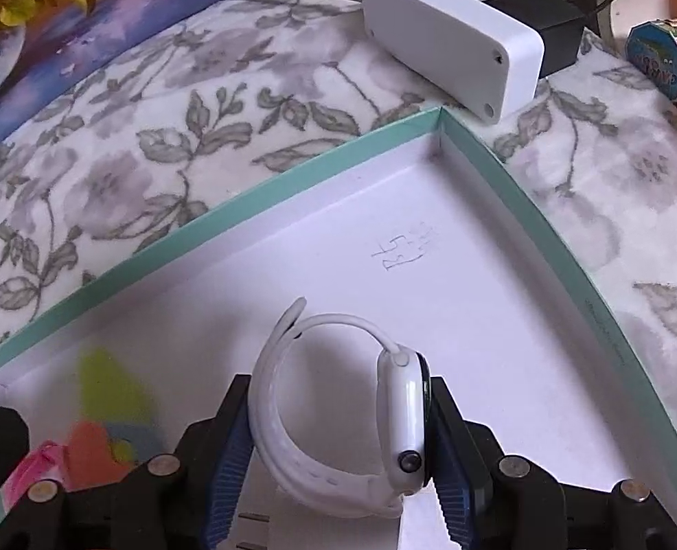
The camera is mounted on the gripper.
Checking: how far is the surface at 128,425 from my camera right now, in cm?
15.7 centimeters
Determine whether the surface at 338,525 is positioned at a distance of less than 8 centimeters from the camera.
No
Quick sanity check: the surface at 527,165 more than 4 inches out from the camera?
Yes
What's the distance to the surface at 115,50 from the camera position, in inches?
11.9 inches
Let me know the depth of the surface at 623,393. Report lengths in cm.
12.4 centimeters
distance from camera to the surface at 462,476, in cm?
7.4 centimeters
